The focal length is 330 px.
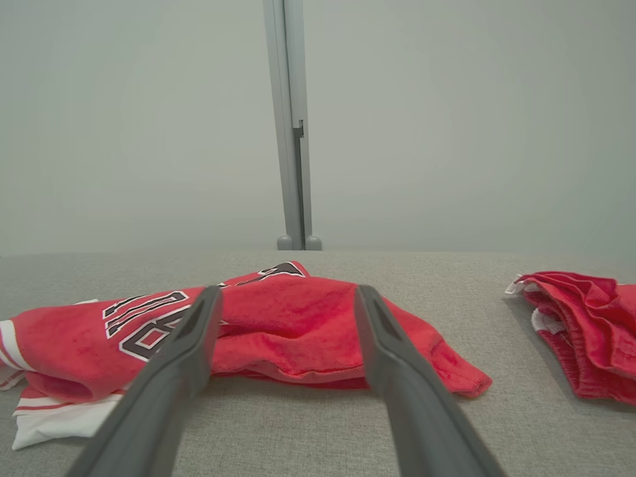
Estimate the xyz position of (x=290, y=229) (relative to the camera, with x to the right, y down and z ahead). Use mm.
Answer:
(-71, -22, 816)

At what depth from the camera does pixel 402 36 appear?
0.618m

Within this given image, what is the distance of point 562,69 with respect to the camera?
2.032 ft

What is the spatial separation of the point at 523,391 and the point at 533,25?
61.6 cm

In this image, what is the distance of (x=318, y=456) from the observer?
20.2 cm

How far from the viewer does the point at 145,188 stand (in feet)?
2.596

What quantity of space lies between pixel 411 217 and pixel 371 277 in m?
0.404

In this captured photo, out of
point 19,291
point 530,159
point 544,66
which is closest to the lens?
point 19,291

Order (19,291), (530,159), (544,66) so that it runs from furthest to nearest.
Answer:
(530,159) → (544,66) → (19,291)

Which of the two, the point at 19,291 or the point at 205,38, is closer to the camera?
the point at 19,291

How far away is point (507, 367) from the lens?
0.886 feet

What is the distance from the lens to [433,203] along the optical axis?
2.452ft

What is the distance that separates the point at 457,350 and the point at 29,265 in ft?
2.029

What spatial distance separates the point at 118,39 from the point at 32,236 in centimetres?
64.9

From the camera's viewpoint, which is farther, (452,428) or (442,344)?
(442,344)

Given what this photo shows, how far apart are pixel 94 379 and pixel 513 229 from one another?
0.806 m

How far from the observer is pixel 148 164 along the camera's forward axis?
76.4cm

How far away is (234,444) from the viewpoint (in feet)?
0.680

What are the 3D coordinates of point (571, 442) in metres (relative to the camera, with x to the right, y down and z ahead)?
(0.164, 0.132, 0.213)

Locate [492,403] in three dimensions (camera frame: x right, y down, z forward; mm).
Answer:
(125, 119, 238)

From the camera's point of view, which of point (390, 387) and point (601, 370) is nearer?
point (390, 387)

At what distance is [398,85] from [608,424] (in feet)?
1.958

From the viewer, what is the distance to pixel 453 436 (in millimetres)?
61
